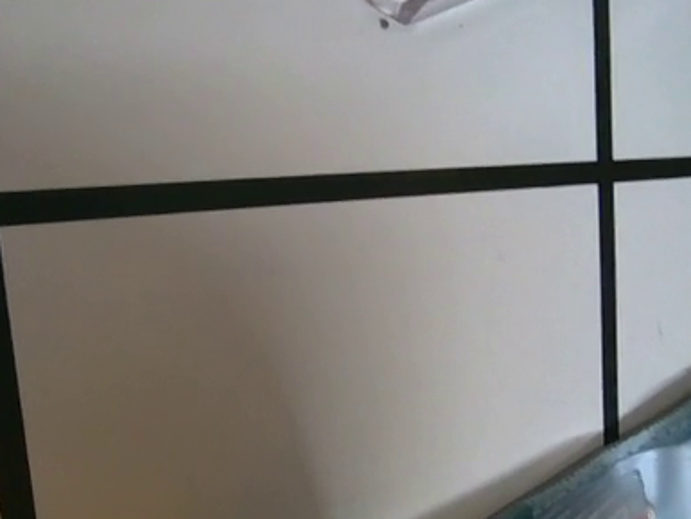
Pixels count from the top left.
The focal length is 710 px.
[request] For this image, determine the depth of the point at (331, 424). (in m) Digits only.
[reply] 0.102
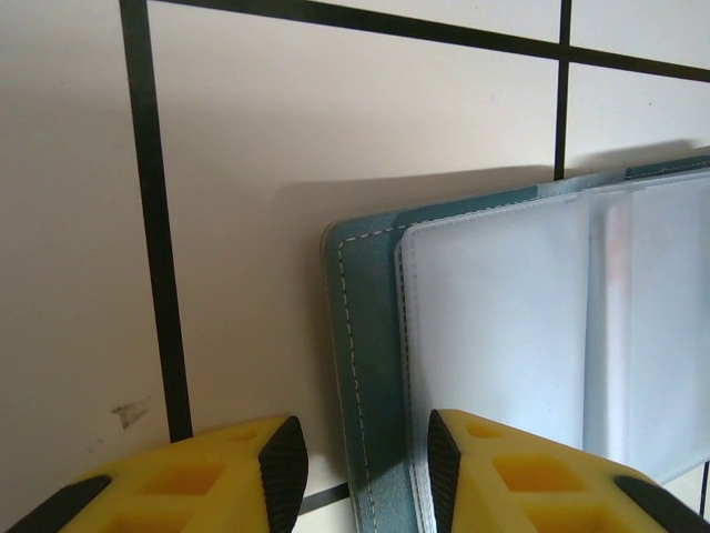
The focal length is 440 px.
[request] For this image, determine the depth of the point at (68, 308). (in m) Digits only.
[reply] 0.070
